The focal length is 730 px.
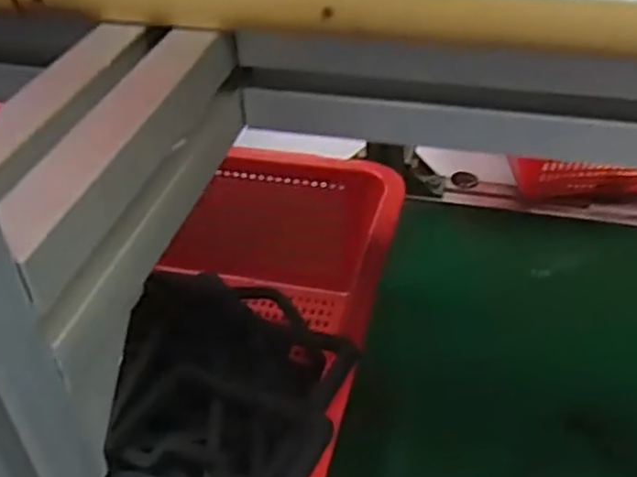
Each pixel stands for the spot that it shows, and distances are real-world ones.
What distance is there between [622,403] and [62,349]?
2.523 feet

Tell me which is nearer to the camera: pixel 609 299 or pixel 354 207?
pixel 354 207

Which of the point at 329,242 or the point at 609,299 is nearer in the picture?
the point at 329,242

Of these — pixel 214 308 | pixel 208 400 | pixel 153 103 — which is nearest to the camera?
pixel 153 103

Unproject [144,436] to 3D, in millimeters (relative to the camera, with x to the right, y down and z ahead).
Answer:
(-108, 123, 460)

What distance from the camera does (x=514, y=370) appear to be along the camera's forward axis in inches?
33.62

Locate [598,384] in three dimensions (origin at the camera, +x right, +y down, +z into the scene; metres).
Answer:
(0.315, 0.164, 0.817)

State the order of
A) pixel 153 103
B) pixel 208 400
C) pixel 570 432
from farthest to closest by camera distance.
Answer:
pixel 570 432 → pixel 208 400 → pixel 153 103

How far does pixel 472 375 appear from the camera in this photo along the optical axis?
87.4 cm

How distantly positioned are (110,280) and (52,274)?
24 mm

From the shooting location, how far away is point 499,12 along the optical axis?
19.2cm

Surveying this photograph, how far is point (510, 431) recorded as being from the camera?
2.751ft

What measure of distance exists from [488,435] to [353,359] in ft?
1.591

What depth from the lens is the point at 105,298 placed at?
0.176 m

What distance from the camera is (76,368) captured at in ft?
0.550

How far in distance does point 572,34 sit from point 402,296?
0.738 meters

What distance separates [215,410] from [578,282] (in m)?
0.521

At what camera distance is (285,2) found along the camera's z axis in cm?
20.5

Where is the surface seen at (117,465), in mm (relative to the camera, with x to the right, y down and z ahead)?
(-122, 138, 451)

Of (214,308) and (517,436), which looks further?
(517,436)

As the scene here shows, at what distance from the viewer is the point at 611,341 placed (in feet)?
2.698

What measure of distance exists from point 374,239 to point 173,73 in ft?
1.084

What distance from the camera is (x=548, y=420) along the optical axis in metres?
0.825
